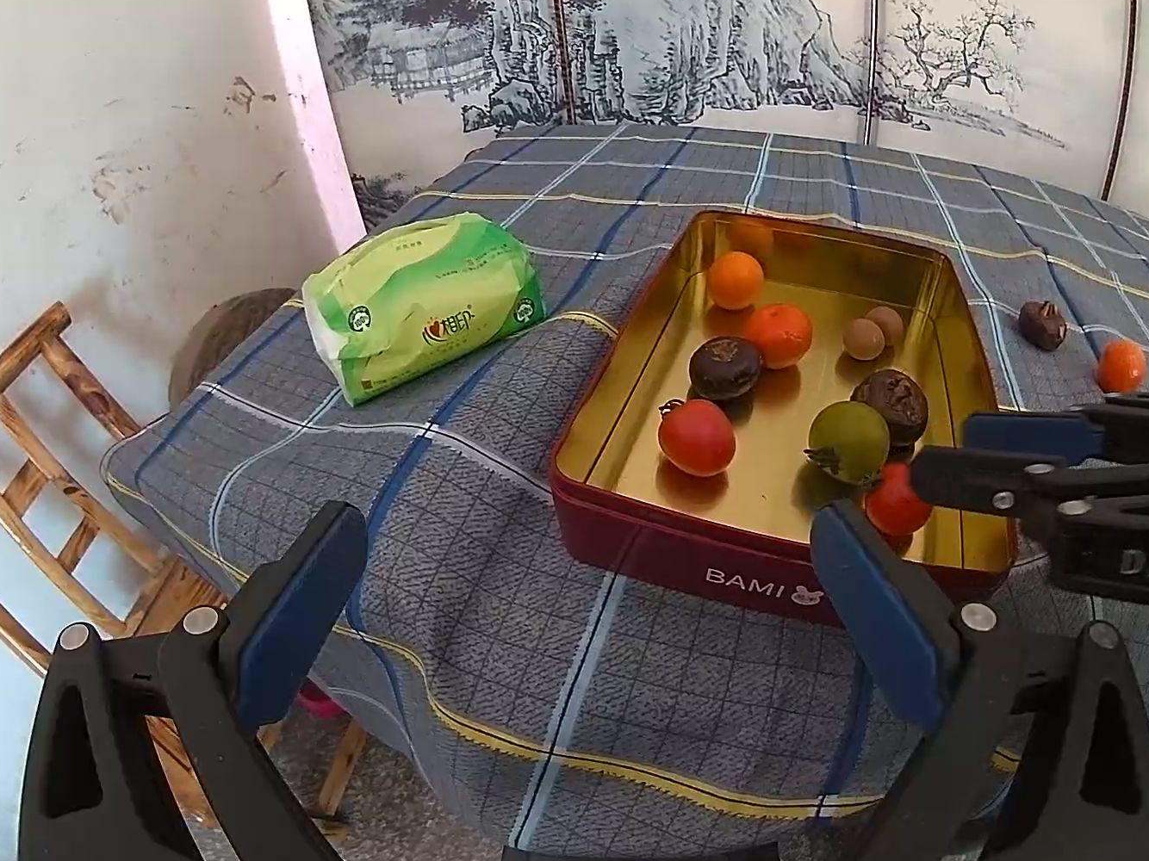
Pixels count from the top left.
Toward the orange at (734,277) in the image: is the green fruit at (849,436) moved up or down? Up
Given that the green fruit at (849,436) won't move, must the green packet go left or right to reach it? Right
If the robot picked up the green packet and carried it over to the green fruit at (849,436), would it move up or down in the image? Down
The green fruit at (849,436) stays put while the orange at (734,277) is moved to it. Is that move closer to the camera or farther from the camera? Closer
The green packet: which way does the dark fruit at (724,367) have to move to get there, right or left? Left
